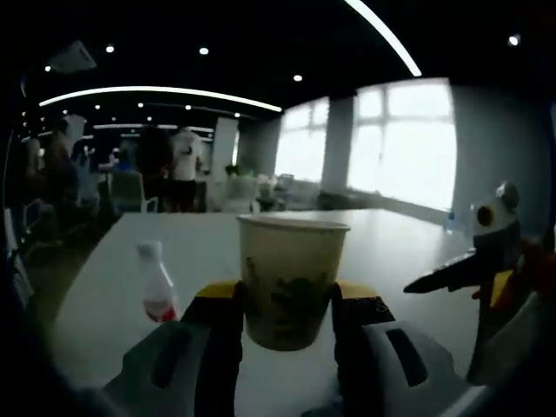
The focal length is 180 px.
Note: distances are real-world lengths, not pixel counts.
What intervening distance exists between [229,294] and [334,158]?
127.06 inches

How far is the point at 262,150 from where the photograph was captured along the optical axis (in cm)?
528.6

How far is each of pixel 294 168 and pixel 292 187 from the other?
118.5cm

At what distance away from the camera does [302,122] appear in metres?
3.84

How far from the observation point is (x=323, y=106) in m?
3.29

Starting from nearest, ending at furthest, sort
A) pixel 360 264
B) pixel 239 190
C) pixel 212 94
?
1. pixel 360 264
2. pixel 239 190
3. pixel 212 94

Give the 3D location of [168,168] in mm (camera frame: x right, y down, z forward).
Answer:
(-1537, -467, 2037)

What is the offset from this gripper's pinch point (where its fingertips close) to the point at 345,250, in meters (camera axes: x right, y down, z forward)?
(0.236, 0.132, 0.550)

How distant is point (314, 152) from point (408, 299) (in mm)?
3405

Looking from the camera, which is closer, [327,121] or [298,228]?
[298,228]

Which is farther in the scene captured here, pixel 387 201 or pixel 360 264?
pixel 387 201

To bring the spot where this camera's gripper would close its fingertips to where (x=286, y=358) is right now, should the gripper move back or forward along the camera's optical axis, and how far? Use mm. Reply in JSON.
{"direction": "forward", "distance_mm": 81}

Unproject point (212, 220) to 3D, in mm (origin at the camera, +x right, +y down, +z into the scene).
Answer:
(-354, 80, 845)

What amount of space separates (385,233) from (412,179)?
1490 millimetres

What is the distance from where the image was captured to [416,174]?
1880mm

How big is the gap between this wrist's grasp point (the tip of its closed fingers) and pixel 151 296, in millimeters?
170

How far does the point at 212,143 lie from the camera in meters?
5.33

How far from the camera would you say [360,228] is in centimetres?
103.2

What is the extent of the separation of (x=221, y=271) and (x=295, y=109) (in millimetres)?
4397

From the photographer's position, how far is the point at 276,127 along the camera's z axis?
4716 mm

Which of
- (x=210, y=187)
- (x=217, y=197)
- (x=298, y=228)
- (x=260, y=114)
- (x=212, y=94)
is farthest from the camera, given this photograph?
(x=260, y=114)

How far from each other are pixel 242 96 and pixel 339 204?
3.12 m

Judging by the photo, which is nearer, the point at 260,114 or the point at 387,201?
the point at 387,201

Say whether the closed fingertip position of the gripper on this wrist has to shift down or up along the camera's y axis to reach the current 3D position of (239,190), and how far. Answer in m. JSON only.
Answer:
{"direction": "up", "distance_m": 0.208}

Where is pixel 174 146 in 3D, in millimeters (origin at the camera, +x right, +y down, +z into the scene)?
(-1457, -751, 2020)

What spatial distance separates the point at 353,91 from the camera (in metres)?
2.64

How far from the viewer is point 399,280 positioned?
45.3 centimetres
